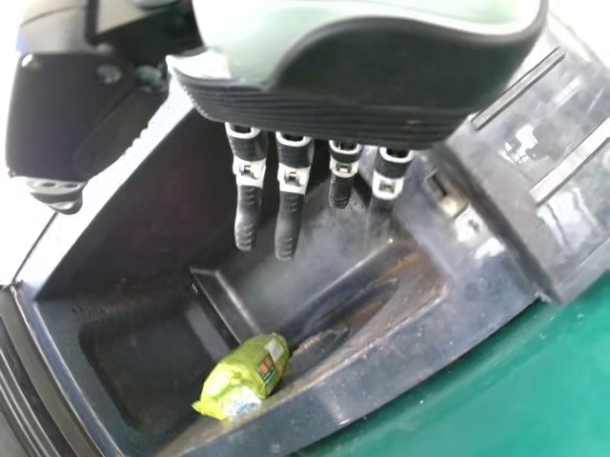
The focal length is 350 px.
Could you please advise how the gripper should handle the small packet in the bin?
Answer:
Grip it gently, without crushing it.
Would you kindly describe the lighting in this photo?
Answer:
The lighting is bright, with some washed-out areas near the edges and glare on the shiny surfaces.
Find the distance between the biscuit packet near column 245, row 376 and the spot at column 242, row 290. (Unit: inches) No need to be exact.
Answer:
11 inches
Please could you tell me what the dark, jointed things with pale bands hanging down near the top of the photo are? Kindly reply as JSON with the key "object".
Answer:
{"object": "robot fingers"}
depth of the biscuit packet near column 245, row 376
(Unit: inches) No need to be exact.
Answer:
10 inches
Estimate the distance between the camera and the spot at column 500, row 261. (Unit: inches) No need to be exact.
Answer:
7 inches
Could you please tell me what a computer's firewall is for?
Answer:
Blocking unwanted network traffic.
